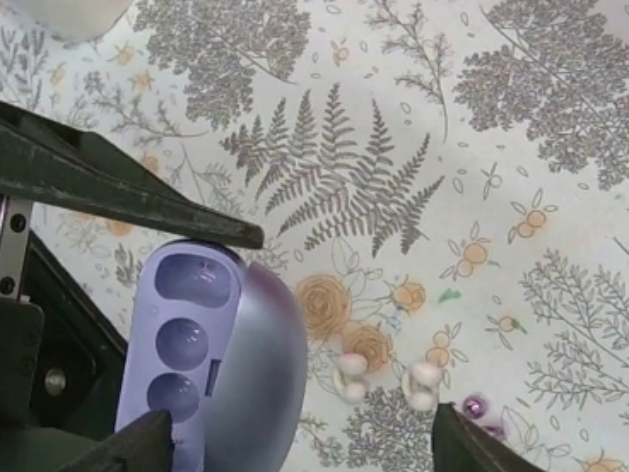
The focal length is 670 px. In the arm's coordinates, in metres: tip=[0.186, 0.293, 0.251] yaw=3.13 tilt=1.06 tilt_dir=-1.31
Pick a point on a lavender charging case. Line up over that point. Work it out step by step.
Lavender charging case: at (217, 339)
Going straight down, the gripper lands at: (503, 423)
Gap right in the image ≈ -0.022 m
Gap up in the image ≈ 0.021 m
Image right, in the arm's axes = (cos(yaw), sin(yaw)) = (cos(3.13), sin(3.13)) = (-1.000, 0.012)
Image up, in the arm's axes = (-sin(yaw), cos(yaw)) = (-0.012, -1.000)
Move = gap right × image right + gap up × image up = -0.022 × (-1.000, 0.012) + 0.021 × (-0.012, -1.000) = (0.022, -0.021) m
Goal = tip + move = (0.186, 0.293) + (0.022, -0.021) = (0.208, 0.272) m
Length of the move = √(0.022² + (-0.021)²) = 0.030 m
Already lined up (within 0.02 m)? 0.030 ≥ 0.02, so no
